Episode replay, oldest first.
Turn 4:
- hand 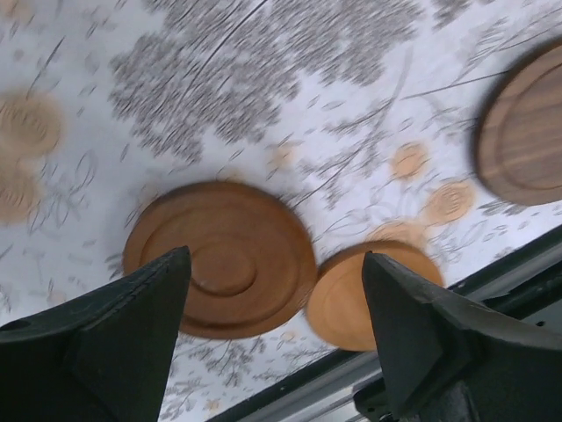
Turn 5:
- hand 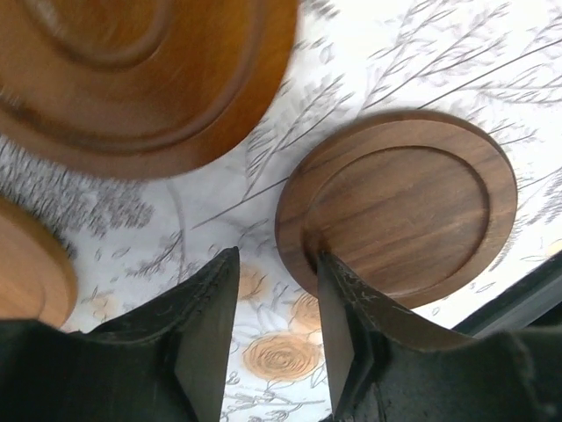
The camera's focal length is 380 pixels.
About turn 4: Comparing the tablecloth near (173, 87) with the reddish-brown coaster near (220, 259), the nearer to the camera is the tablecloth.
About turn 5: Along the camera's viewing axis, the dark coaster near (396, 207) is 13.8cm out.
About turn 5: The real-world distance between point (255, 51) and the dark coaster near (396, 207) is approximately 7.3cm.
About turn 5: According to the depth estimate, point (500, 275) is 16.4cm from the camera.
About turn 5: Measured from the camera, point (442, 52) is 11.5cm away.
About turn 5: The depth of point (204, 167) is 13.5cm.
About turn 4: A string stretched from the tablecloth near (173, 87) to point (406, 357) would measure 14.5cm.
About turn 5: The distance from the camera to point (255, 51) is 10.5cm.
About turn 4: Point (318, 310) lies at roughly 24.1cm from the camera.
